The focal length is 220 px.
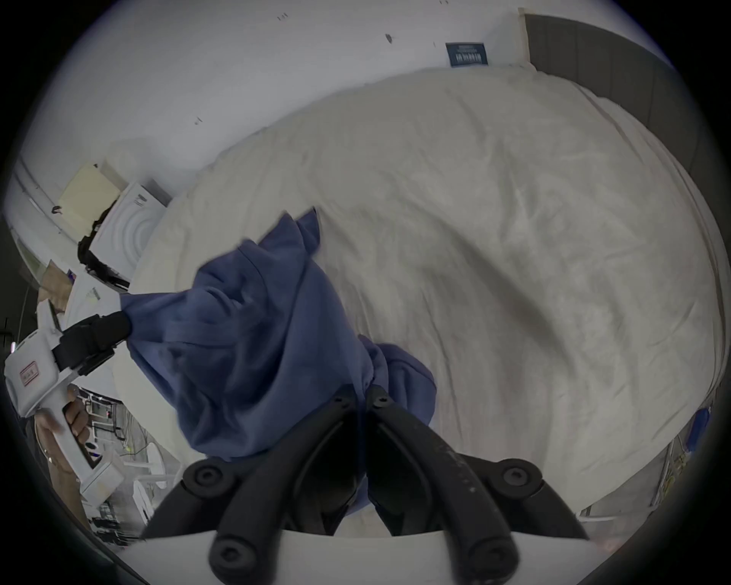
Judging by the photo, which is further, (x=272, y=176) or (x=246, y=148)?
(x=246, y=148)

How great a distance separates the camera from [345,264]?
19.9 centimetres

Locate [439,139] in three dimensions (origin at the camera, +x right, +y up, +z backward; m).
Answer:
(0.101, 0.210, -0.237)

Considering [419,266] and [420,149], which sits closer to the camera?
[419,266]

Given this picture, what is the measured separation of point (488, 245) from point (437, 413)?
13.6 centimetres

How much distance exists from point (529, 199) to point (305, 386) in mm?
250

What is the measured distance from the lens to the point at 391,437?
64 mm

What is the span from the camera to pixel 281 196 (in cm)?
29.5

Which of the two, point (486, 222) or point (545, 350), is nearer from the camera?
point (545, 350)

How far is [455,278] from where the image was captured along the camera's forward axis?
159 mm

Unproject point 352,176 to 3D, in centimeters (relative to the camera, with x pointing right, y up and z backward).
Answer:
(-1.7, 15.1, -25.5)

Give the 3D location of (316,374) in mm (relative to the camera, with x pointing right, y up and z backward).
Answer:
(-31, -51, -127)

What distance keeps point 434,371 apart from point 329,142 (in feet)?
1.315

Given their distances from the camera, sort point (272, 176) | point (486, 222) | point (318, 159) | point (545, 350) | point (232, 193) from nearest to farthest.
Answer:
1. point (545, 350)
2. point (486, 222)
3. point (318, 159)
4. point (272, 176)
5. point (232, 193)

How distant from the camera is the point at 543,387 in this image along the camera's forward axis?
0.340 ft

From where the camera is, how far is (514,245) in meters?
0.150

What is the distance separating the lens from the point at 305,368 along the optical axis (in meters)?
0.129

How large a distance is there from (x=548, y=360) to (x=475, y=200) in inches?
6.10

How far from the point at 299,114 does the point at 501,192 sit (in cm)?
78.2

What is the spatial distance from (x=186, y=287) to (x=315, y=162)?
0.313 meters

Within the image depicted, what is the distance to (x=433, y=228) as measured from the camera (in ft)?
0.603

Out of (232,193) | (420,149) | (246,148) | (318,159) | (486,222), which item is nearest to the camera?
(486,222)

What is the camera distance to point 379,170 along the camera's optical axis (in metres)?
0.243
